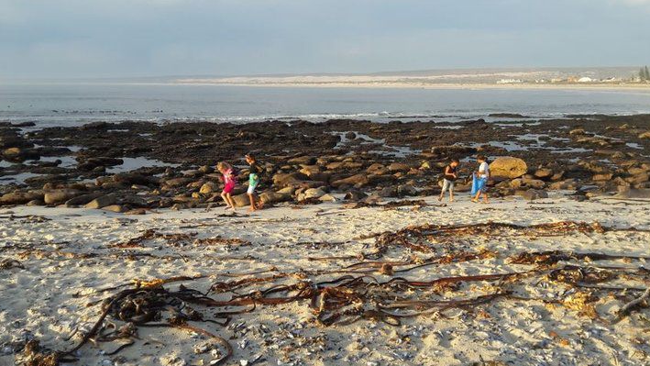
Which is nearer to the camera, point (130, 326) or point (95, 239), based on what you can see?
point (130, 326)

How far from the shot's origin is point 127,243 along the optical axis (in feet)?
26.4

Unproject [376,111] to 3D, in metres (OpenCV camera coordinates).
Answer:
(5.11, -7.09, 49.33)

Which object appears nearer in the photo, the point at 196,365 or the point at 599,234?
the point at 196,365

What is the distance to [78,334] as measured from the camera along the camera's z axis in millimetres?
4846

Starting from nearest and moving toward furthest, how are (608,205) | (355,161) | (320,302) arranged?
(320,302) < (608,205) < (355,161)

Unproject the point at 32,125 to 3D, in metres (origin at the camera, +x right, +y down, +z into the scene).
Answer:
(-19.03, -3.76, 32.95)

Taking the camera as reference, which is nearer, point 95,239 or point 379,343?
point 379,343

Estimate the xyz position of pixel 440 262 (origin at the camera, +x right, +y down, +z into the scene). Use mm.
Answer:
(1583, 1092, 6756)

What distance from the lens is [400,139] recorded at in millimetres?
26769

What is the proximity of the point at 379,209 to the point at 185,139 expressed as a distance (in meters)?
18.0

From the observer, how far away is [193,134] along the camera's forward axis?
2910cm

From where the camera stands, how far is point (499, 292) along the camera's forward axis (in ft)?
18.8

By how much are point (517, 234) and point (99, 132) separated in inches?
1066

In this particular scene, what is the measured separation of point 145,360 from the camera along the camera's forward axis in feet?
14.7

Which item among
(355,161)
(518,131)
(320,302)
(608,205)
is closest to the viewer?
(320,302)

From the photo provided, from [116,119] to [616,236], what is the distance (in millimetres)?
37258

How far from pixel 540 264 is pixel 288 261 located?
340 cm

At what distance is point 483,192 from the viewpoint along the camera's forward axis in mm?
12742

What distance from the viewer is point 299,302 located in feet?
18.2

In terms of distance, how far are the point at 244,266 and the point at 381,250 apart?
1991mm

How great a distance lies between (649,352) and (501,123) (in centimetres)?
3198

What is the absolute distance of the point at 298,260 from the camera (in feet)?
23.2
